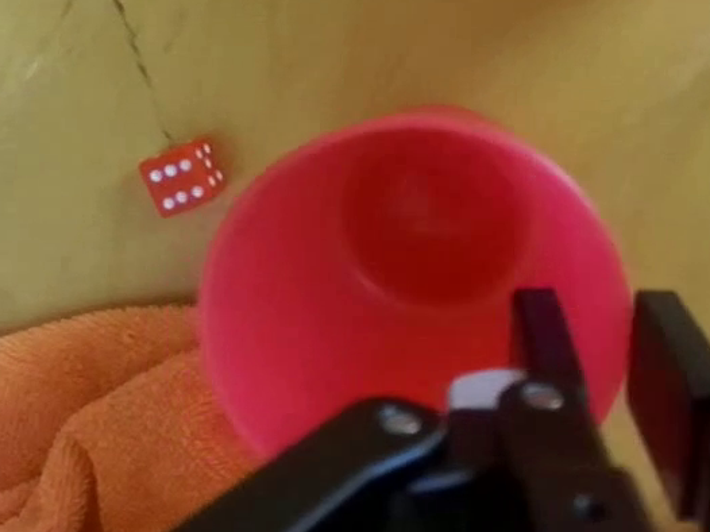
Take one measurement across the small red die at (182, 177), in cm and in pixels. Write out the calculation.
Physical span ≈ 1.8 cm
Endpoints: (149, 193), (217, 162)
Span in the image = √((217 − 149)² + (193 − 162)²) = 75 px
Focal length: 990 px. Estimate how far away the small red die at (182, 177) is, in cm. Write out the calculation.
Distance from the camera = focal length × physical span / span in the image = 990 × 1.8 / 75 = 23.8 cm
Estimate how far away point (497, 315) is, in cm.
24.1
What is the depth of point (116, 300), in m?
0.270
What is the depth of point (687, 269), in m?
0.256
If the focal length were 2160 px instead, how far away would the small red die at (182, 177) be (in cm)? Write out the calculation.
Distance from the camera = focal length × physical span / span in the image = 2160 × 1.8 / 75 = 51.8 cm
